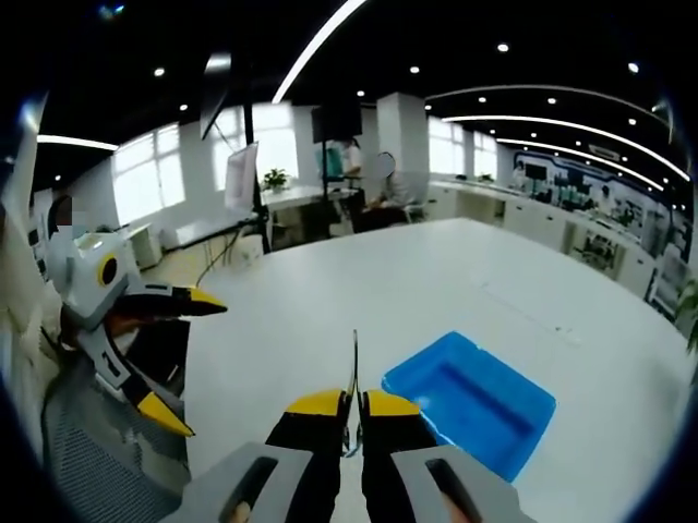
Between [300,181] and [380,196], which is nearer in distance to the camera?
[380,196]

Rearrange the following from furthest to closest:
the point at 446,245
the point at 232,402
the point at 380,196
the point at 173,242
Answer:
the point at 173,242 > the point at 380,196 > the point at 446,245 > the point at 232,402

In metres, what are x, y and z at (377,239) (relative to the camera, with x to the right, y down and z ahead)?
(0.085, -0.131, 0.739)

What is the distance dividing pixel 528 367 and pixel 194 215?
4.845m

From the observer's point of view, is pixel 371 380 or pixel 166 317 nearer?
pixel 166 317

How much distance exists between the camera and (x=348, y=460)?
0.174 meters

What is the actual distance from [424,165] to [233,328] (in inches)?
177.55

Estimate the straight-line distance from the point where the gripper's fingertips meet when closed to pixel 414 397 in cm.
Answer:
14.8

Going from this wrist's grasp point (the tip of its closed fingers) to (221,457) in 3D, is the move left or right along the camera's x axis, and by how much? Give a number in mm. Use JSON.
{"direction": "left", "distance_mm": 142}

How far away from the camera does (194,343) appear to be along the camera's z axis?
1.049 ft

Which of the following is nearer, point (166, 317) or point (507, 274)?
point (166, 317)

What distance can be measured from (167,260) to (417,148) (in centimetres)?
494.9

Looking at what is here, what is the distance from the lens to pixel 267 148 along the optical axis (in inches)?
144.76

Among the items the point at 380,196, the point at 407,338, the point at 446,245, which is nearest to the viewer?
the point at 407,338

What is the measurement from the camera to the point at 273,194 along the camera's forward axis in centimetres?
257.6

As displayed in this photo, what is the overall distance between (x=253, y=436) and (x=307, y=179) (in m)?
4.669

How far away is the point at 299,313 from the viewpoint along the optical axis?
39.8 cm

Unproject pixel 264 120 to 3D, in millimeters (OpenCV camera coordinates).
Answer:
(-1662, -3039, 3405)

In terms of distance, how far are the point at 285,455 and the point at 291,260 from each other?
1.935ft

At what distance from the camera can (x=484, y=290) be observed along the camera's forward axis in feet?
1.419

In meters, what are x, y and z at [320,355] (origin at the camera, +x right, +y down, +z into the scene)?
(-0.044, 0.106, 0.308)

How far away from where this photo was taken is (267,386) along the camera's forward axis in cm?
25.8

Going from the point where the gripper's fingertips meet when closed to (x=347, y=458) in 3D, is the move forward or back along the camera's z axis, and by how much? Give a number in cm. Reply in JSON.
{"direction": "forward", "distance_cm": 5.1}

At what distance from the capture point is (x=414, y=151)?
3.675 metres

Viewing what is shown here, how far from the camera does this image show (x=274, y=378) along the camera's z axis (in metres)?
0.270

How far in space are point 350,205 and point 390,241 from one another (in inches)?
69.11

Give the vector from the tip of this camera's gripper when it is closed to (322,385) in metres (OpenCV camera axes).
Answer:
(-0.040, 0.068, 0.136)
